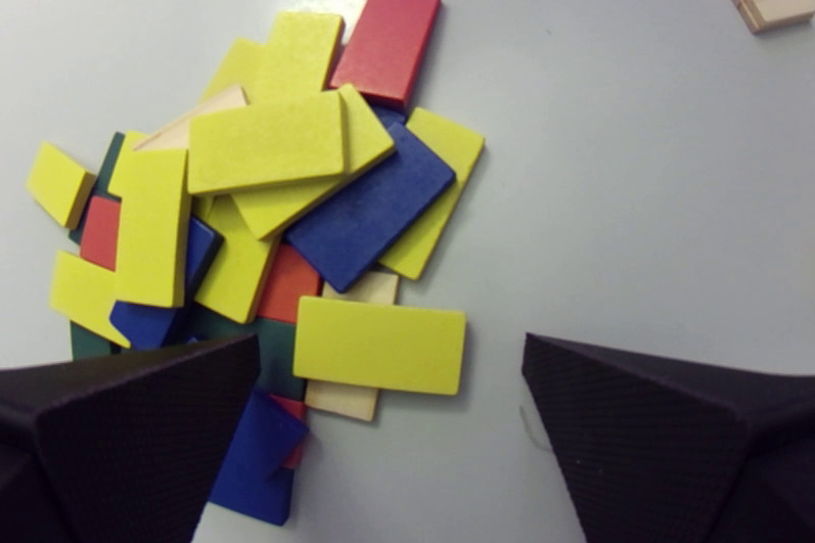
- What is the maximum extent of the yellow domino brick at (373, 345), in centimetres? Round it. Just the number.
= 4
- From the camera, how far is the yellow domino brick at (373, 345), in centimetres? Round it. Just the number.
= 11
